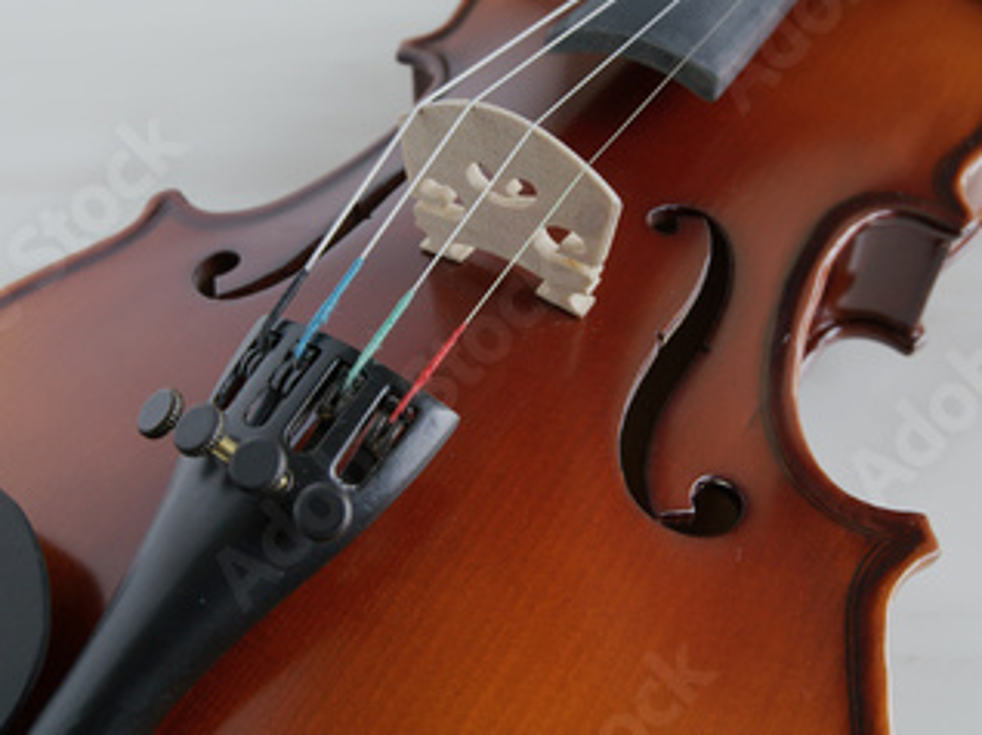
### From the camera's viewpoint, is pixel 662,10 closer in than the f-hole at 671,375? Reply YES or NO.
NO

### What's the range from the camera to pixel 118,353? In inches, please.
I'd estimate 10.4in.

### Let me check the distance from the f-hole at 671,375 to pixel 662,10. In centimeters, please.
Roughly 8.4cm in a straight line.

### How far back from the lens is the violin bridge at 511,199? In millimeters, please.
262mm, roughly.

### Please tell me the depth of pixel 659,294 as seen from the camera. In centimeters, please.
About 27.3cm from the camera.

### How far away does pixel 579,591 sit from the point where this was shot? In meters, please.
I'd estimate 0.229m.

